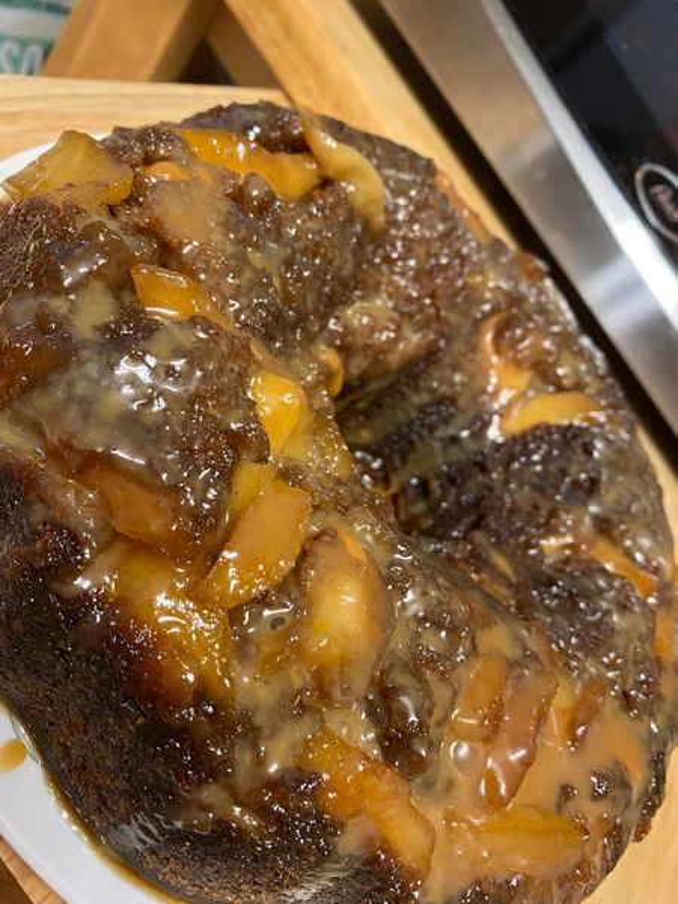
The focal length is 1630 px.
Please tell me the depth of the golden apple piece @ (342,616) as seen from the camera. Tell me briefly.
The range from the camera to the golden apple piece @ (342,616) is 17.7 inches.
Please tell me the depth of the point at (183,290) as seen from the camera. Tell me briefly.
The point at (183,290) has a depth from the camera of 18.5 inches.
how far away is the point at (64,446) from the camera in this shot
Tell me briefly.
The depth of the point at (64,446) is 17.1 inches.
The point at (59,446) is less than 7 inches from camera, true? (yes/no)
no
